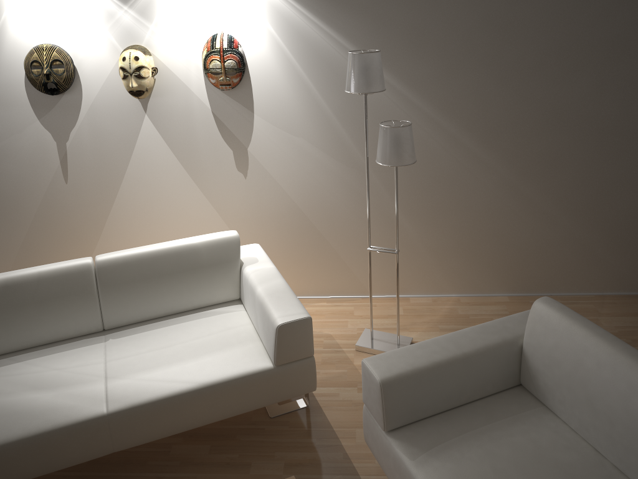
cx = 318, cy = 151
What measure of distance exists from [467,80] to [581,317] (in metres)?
1.60

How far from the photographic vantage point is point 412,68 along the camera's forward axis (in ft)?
10.6

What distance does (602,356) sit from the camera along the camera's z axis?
185 centimetres

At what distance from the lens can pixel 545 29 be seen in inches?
123

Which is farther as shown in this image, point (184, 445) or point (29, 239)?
point (29, 239)

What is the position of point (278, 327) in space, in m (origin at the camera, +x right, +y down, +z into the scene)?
(-0.17, 0.76, 2.35)

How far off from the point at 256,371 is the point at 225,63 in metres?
1.73

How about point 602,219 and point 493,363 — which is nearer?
point 493,363

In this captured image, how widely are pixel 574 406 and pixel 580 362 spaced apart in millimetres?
159

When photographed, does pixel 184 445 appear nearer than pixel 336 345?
Yes

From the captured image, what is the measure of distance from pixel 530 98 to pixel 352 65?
1232 millimetres

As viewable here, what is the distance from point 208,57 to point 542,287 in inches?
102

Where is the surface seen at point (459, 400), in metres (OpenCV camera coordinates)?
(0.54, 0.95, 2.08)

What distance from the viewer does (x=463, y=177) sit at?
339cm

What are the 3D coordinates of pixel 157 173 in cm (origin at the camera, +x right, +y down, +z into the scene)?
(-104, 14, 351)

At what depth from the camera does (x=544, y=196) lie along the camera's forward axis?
3388mm

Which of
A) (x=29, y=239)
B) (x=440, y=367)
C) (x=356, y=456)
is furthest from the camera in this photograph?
(x=29, y=239)

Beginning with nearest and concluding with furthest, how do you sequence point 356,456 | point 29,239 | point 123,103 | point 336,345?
point 356,456
point 336,345
point 123,103
point 29,239

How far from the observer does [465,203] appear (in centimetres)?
343

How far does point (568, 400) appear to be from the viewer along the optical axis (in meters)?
1.94

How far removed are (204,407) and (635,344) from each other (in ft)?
7.69

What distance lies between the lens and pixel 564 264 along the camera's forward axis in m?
3.50

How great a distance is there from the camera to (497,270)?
3.54 meters
